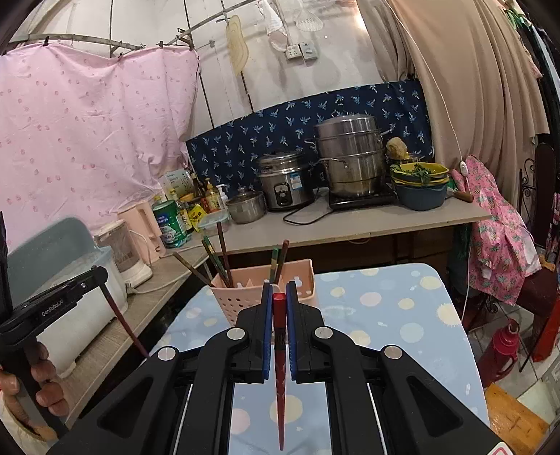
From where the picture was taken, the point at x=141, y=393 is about 4 cm away.
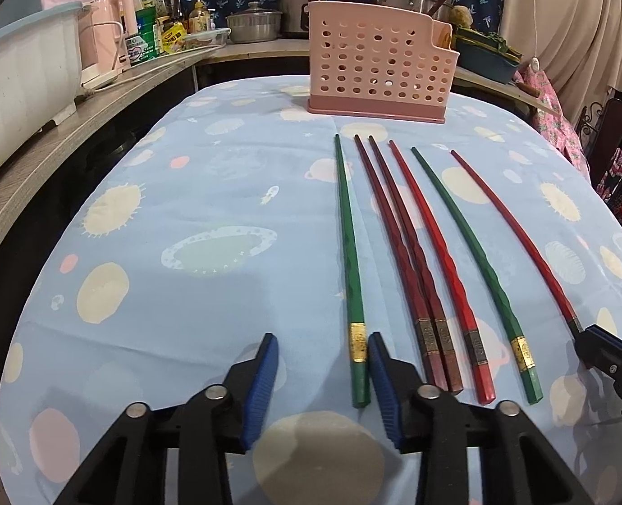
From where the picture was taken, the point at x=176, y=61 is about 36 cm away.
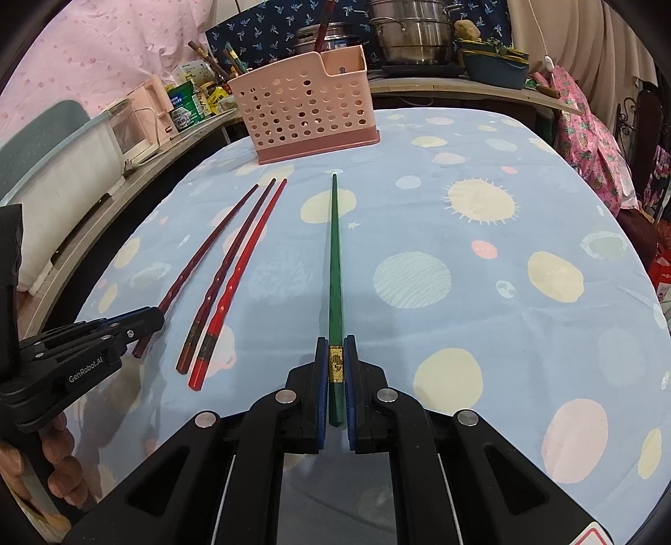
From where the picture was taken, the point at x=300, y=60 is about 23 cm away.
